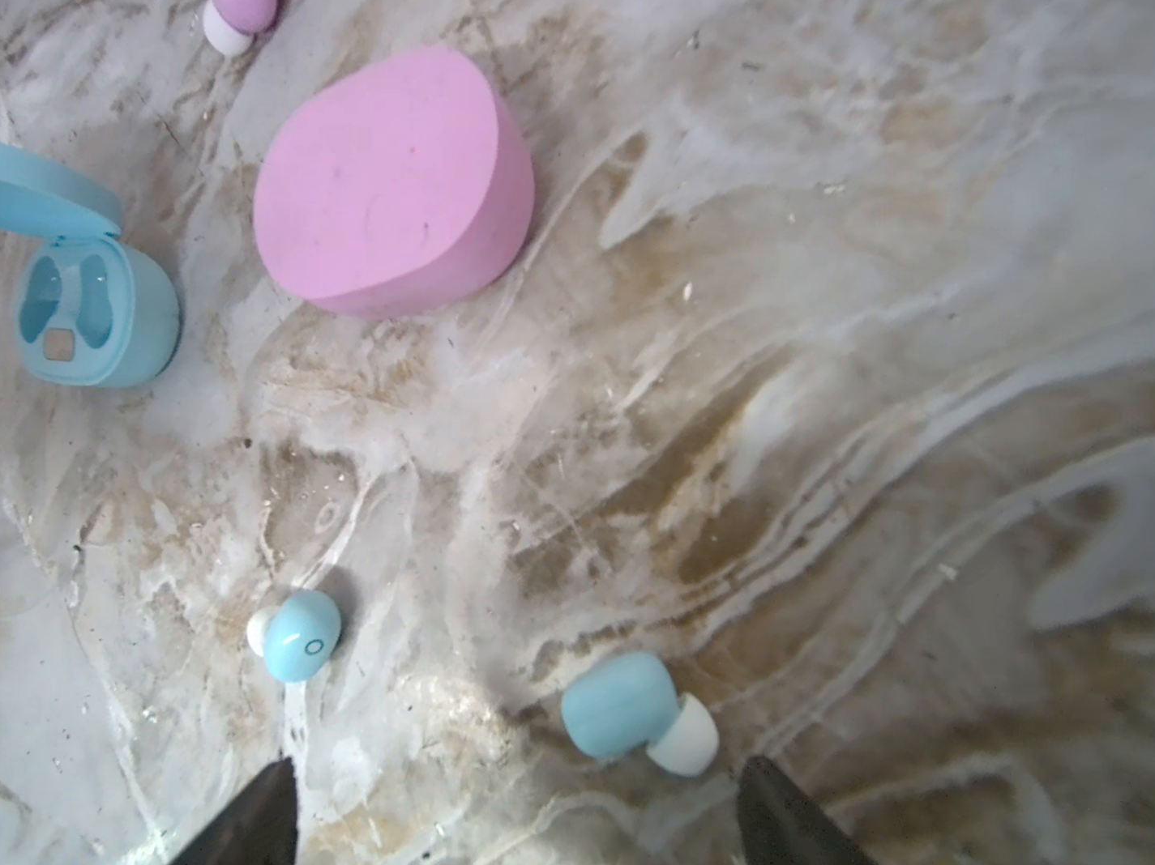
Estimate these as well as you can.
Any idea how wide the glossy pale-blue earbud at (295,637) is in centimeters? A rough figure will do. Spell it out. Two centimetres
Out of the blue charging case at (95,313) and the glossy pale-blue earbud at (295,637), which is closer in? The glossy pale-blue earbud
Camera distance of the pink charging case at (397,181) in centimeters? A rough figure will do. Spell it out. Ten centimetres
